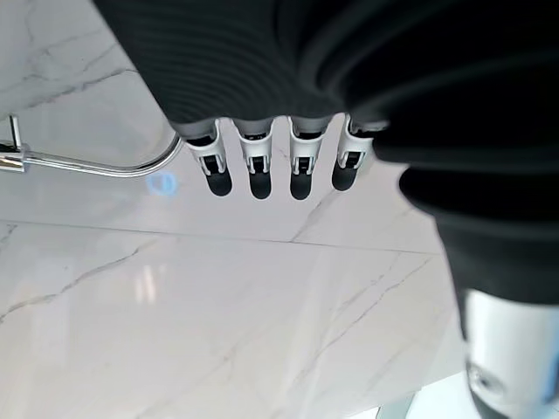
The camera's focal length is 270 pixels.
1. In terms of distance from the camera, by what margin does the spot at (246, 292) exceed the spot at (82, 340) in centimeters? Digits only.
12.0
2. What is the distance between the spot at (16, 246) and the spot at (209, 327), measured point to point in centimeters? Digits only.
31.1
3. The spot at (516, 347) is how far from the spot at (246, 292) in centimeters? Digits only.
49.1
4. please estimate depth for the spot at (533, 336)
In centimeters, please. Digits only.
7.2
5. How far does the camera sit from the spot at (209, 327) in centimeters? Digits only.
51.8
6. Tell me the distance between the camera and the spot at (340, 184). In centimeters, please. Digits only.
18.2
